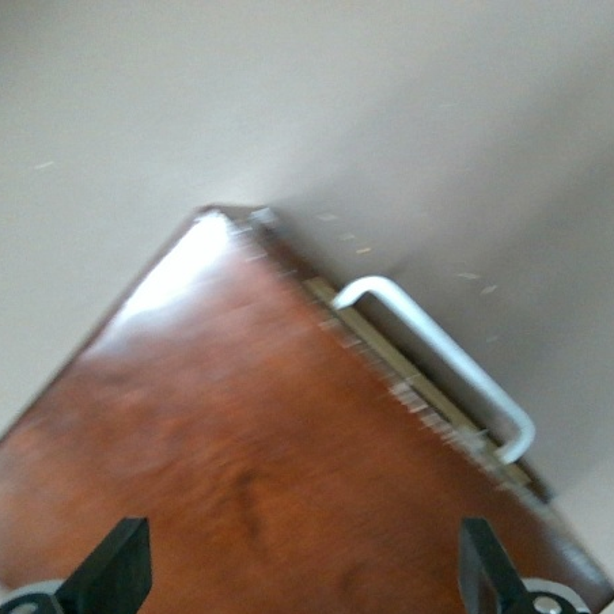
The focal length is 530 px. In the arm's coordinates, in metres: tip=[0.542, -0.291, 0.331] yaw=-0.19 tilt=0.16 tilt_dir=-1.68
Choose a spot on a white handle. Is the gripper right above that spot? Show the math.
White handle: at (511, 421)
Where the gripper would land: (316, 386)
Offset right in the picture ~ 0.185 m
Offset up in the picture ~ -0.117 m
Picture right, in the arm's axes = (cos(yaw), sin(yaw)) = (cos(-0.19), sin(-0.19)) = (0.982, -0.189)
Picture up, in the arm's axes = (-sin(yaw), cos(yaw)) = (0.189, 0.982)
Move = offset right * picture right + offset up * picture up = 0.185 * (0.982, -0.189) + (-0.117) * (0.189, 0.982) = (0.160, -0.150) m
Target = tip + move = (0.542, -0.291) + (0.160, -0.150) = (0.702, -0.441) m
Distance to move = sqrt(0.160**2 + (-0.150)**2) = 0.219 m
Lined up (within 0.02 m)? 0.219 >= 0.02, so no
